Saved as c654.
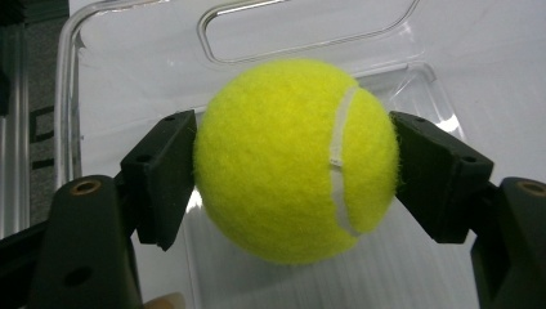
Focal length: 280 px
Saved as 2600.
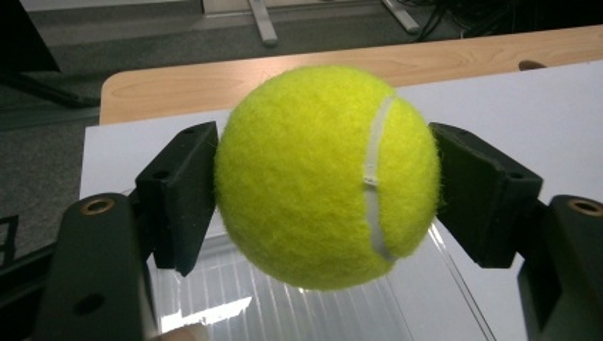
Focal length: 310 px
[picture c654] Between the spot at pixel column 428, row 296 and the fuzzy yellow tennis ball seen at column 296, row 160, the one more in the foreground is the fuzzy yellow tennis ball seen at column 296, row 160.
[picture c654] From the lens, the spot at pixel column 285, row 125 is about 8 cm away.
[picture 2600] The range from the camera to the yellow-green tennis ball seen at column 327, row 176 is 8 cm.
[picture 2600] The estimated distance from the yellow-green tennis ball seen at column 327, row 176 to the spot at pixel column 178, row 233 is 4 cm.
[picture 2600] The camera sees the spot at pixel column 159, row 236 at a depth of 8 cm.
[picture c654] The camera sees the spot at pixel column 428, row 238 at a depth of 13 cm.
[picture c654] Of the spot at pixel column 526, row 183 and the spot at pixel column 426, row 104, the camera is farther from the spot at pixel column 426, row 104.
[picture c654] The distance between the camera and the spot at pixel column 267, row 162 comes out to 8 cm.
